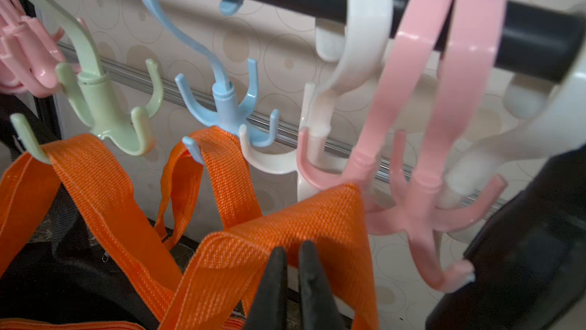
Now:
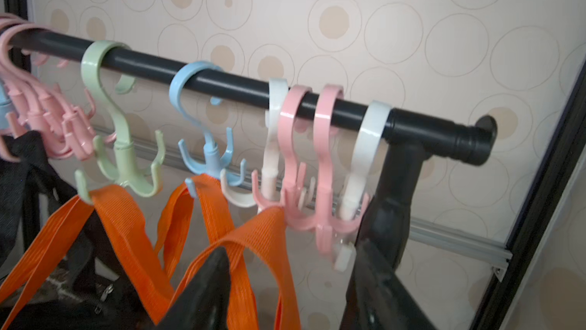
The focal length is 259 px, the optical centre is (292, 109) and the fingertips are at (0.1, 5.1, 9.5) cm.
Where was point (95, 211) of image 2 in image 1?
[57, 174]
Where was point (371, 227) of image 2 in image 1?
[516, 256]
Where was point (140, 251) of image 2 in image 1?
[126, 231]
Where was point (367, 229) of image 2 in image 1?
[504, 253]
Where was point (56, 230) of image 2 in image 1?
[13, 191]
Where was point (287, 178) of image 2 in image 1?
[363, 149]
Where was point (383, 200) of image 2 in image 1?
[557, 216]
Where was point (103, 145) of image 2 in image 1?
[72, 77]
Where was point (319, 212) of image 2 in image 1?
[416, 212]
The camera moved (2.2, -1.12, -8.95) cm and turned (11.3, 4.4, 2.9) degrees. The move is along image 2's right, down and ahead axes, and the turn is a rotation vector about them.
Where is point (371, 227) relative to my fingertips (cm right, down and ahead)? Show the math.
Same point in image 1: (516, 256)
Lens distortion: small
With the camera's turn undone = (516, 256) rotated by (-11.3, -4.4, -2.9) degrees = (519, 307)
Disparity in x = 519 - 371 = 148 px
Pixels from centre = 519 - 292 = 227 px
Depth = (focal length × move right - pixels from centre × move ahead) / disparity = (259 × 2.2 - 227 × (-8.95)) / 148 = (569.8 - (-2031.65)) / 148 = 2601.45 / 148 = 17.6 cm
Right of the camera ≈ 5.3 cm
Down from the camera ≈ 7.5 cm
From the fingertips = (right, down, depth) - fingertips = (5.3, 7.5, 17.6) - (0.1, 5.1, 9.5) = (5.2, 2.4, 8.1) cm
Between the fingers? no
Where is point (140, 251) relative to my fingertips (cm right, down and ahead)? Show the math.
Same point in image 1: (126, 231)
Lens distortion: small
With the camera's turn undone = (126, 231) rotated by (-11.3, -4.4, -2.9) degrees = (80, 322)
Disparity in y = 322 - 251 = 71 px
Pixels from centre = 322 - 109 = 213 px
Depth = (focal length × move down - pixels from centre × move ahead) / disparity = (259 × (-1.12) - 213 × (-8.95)) / 71 = (-290.08 - (-1906.35)) / 71 = 1616.27 / 71 = 22.8 cm
Right of the camera ≈ -13.4 cm
Down from the camera ≈ 11.7 cm
From the fingertips = (right, down, depth) - fingertips = (-13.4, 11.7, 22.8) - (0.1, 5.1, 9.5) = (-13.5, 6.6, 13.3) cm
Between the fingers? no
